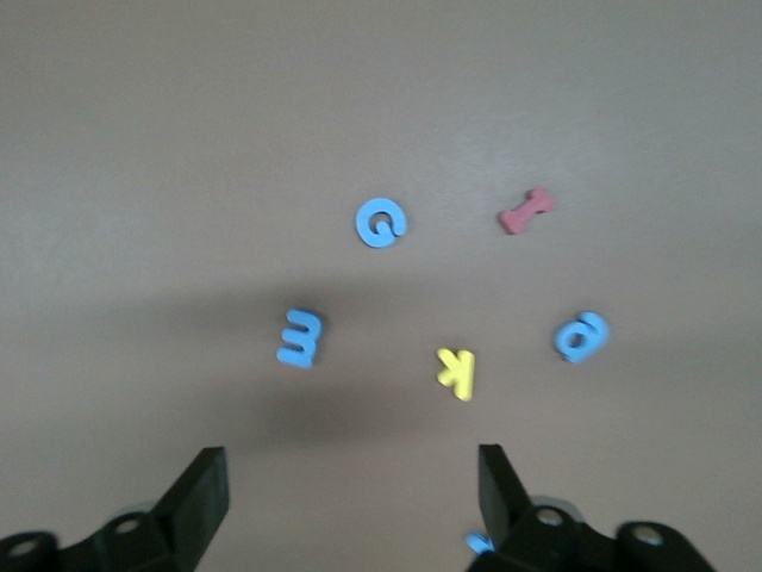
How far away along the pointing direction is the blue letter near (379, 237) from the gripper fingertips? 15.9 centimeters
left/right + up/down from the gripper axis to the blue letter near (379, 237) right: 0.9 centimeters, up: 7.6 centimeters
